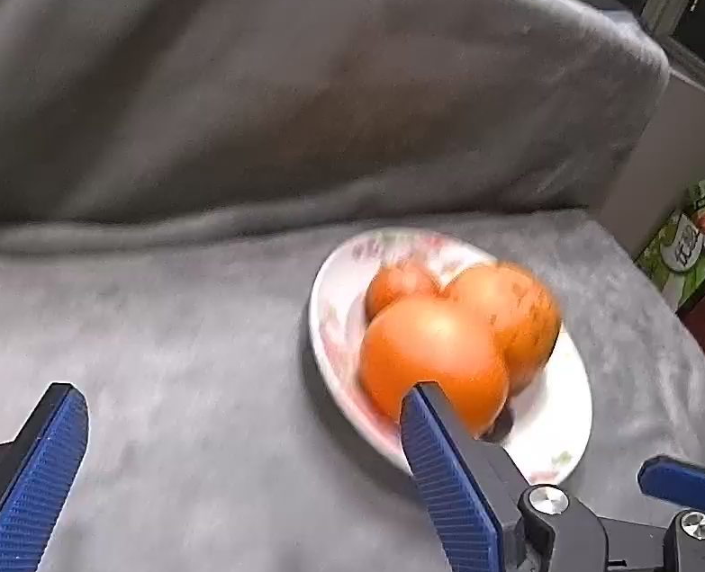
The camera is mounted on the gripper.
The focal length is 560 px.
> Distance to pixel [363, 319] exceeds distance to pixel [198, 71] by how much in inches? Format: JSON
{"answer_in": 2.4}
> Estimate the extra distance from the camera to pixel [703, 307] compared with pixel [666, 140]. In inches, please. Format: JSON
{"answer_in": 6.9}
> distance from camera to pixel [580, 414] in inches? Format: JSON
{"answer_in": 11.8}
> Verify: pixel [521, 241] has smaller depth from the camera than pixel [649, 442]. Format: JSON
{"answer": false}
> Roughly how far is pixel [580, 414] from pixel [521, 241] in the actual scene in inches? Format: JSON
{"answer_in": 7.8}
> What's the 3D distance pixel [363, 319] to pixel [198, 71] in inches? Format: JSON
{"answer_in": 6.3}
> Roughly how far is pixel [703, 307] from pixel [666, 140] in the actual scene in inches? Format: JSON
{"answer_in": 13.1}
